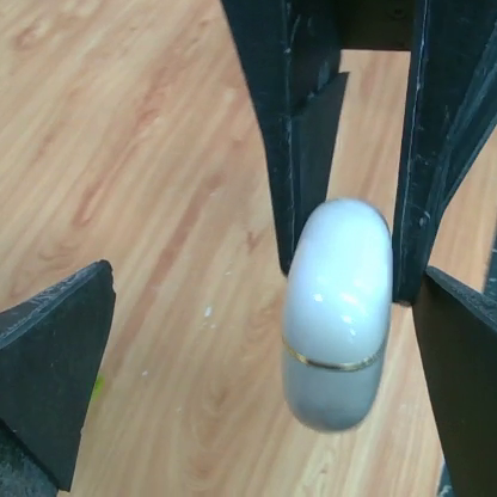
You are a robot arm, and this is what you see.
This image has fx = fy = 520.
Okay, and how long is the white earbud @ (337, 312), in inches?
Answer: Approximately 2.0 inches.
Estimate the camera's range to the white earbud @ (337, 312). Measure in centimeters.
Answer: Approximately 9.8 centimeters.
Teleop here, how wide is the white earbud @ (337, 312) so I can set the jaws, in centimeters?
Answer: I'd estimate 2.1 centimeters.
